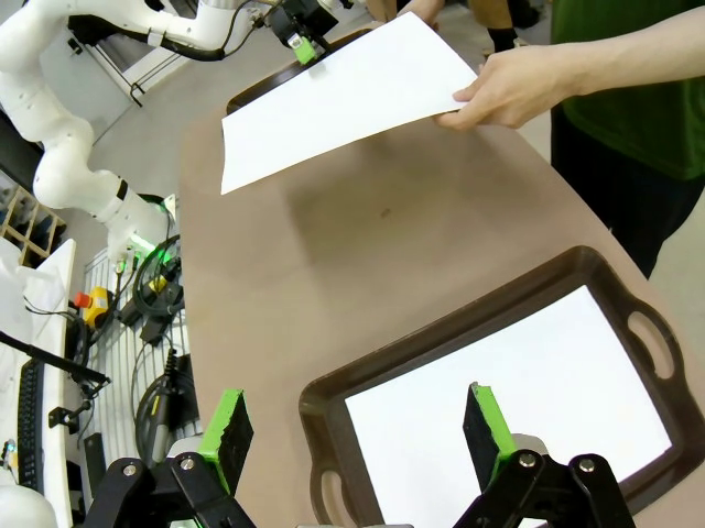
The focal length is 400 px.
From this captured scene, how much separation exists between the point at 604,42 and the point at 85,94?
5121mm

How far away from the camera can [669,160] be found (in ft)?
1.463

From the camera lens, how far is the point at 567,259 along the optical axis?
407 millimetres

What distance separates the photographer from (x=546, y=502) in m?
0.089

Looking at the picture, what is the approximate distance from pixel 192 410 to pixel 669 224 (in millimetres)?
968

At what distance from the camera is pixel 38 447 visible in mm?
697

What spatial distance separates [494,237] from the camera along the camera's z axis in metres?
0.482

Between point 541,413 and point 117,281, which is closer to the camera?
point 541,413

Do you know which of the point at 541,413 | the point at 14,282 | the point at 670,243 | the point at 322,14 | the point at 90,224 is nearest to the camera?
the point at 541,413

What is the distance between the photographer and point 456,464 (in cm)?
36.7

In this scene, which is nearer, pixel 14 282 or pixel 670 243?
pixel 14 282

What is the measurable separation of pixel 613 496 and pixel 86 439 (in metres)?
1.044

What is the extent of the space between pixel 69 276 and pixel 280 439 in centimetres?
102.7

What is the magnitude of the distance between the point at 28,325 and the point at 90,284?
0.792 feet

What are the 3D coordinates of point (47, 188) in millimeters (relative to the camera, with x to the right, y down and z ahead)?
(-640, -183, 641)

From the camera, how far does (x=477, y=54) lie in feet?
6.760

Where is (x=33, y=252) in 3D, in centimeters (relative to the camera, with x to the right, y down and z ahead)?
(-280.2, -20.7, 266.2)

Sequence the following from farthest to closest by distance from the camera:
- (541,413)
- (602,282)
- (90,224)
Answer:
(90,224) > (602,282) > (541,413)

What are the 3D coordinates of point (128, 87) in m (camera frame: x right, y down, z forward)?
(-2.717, -2.270, 3.859)

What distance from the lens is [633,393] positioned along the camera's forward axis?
32.7 cm

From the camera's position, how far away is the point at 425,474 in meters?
0.372

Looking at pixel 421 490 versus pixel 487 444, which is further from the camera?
pixel 421 490

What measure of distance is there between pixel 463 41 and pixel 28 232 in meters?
3.724
